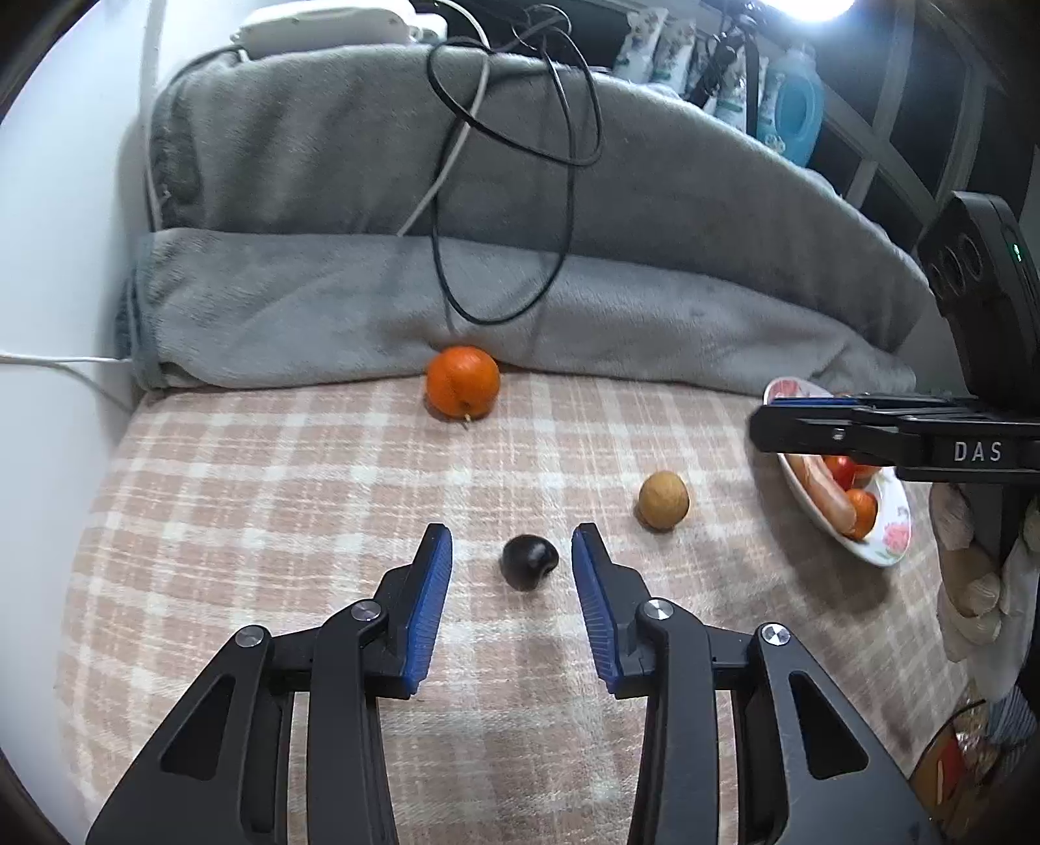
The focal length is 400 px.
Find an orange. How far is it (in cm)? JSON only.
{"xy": [463, 374], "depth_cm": 20.7}
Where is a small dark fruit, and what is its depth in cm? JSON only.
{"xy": [528, 558], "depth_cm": 16.3}
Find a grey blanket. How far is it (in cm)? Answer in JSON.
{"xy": [316, 147], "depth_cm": 17.6}
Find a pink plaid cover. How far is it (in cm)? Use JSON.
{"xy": [265, 506], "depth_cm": 16.5}
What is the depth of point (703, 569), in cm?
18.8
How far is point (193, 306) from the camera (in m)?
0.177
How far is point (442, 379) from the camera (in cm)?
20.8
